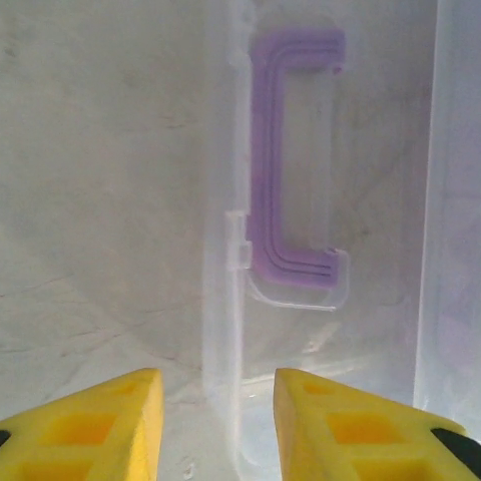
**Question:** With 30 centimeters more along my pointing direction, would I still be short of the purple handle at (267, 161)?
**Answer:** no

**Question:** To have my jaws aim straight at the purple handle at (267, 161), which way in my camera view: up or down?
**Answer:** up

**Question:** Tell me if the purple handle at (267, 161) is further right than the fingers.
**Answer:** yes

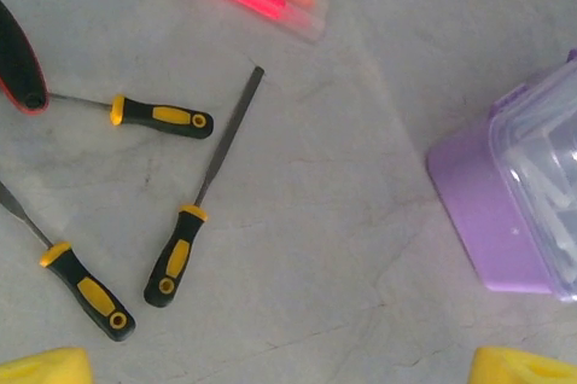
**Question:** With 22 centimeters more along my pointing direction, would I still be short of the screwdrivers at (172, 266)?
**Answer:** no

**Question:** Tell me if the screwdrivers at (172, 266) is further right than the fingers.
**Answer:** no

